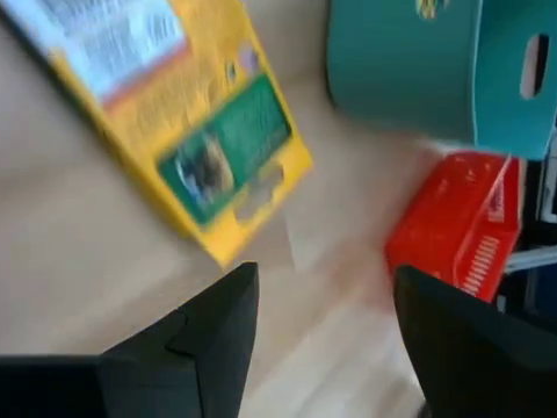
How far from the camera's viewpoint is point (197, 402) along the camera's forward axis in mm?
60

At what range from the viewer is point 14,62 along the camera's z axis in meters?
0.093

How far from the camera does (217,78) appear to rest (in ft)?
0.459

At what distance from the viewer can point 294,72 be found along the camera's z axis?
17.5cm

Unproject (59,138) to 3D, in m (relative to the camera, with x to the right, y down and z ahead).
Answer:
(-0.059, -0.019, 0.103)

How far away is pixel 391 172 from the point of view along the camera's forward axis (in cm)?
27.8

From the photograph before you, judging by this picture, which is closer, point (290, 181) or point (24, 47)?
point (24, 47)

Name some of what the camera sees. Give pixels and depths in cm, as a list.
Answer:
- lone box (185, 128): 13.2 cm

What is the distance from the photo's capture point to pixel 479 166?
30.3 cm

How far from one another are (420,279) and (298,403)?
0.532 feet

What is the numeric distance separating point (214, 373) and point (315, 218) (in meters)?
0.145

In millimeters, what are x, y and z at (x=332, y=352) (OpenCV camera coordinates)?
(35, 94, 244)

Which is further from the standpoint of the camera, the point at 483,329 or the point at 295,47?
the point at 295,47

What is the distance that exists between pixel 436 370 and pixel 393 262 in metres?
0.213

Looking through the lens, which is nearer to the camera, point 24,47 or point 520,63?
point 24,47

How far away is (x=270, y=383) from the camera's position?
195mm

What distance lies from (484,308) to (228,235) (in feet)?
0.336

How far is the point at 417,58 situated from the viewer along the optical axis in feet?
0.523
